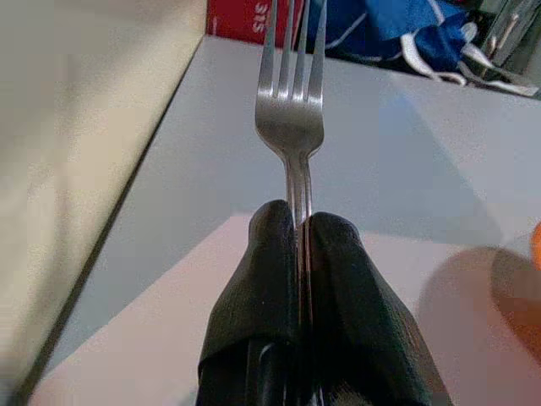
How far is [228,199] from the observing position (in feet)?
0.93

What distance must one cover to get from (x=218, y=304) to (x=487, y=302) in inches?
9.68

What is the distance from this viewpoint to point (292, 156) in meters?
0.12

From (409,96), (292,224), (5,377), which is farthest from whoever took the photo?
(409,96)

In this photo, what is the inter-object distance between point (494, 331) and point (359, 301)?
221mm

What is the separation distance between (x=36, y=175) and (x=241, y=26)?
526 mm

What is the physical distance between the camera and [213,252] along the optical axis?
236mm

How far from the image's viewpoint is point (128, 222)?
243mm

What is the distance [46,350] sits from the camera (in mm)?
168

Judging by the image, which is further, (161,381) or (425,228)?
(425,228)

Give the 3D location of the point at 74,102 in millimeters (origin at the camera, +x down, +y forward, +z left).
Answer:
(-56, 192, 112)

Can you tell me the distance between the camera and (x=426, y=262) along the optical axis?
26.5cm

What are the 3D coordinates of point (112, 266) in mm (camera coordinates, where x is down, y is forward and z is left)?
(41, 212, 100)

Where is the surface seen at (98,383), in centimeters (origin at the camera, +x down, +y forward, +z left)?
(8.6, 16.1, 8.3)

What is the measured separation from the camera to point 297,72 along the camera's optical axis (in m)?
0.13

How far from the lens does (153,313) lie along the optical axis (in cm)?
19.3

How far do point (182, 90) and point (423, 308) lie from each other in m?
0.35

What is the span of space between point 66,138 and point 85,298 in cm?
9.0

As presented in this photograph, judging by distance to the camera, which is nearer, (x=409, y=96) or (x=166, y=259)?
(x=166, y=259)

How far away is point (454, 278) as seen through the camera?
10.10 inches

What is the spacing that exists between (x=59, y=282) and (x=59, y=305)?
1.4cm

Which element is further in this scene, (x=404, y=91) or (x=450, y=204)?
(x=404, y=91)

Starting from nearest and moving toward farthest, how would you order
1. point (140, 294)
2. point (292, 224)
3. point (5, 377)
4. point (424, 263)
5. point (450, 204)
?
point (292, 224), point (5, 377), point (140, 294), point (424, 263), point (450, 204)
